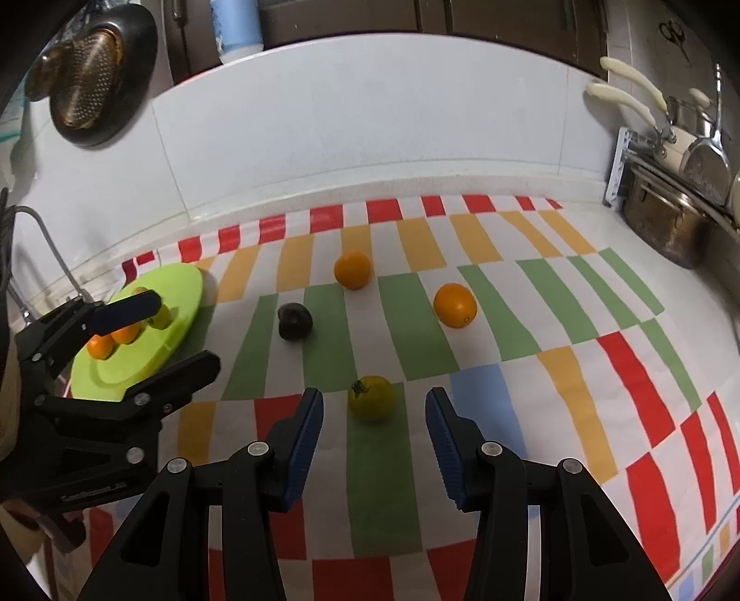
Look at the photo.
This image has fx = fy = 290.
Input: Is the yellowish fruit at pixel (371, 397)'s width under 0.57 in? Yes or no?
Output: No.
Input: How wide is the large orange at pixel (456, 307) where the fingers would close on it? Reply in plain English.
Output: 1.3 in, roughly.
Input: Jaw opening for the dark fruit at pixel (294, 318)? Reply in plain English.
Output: Approximately 1.0 in.
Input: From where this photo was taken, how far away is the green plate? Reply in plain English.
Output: Around 11.0 in.
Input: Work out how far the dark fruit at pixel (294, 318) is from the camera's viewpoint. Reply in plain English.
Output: Around 8.2 in.
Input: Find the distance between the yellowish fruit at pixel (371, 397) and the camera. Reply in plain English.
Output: The depth is 6.1 in.
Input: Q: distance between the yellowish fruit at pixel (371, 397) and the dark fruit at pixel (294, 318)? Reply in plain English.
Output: 3.6 in
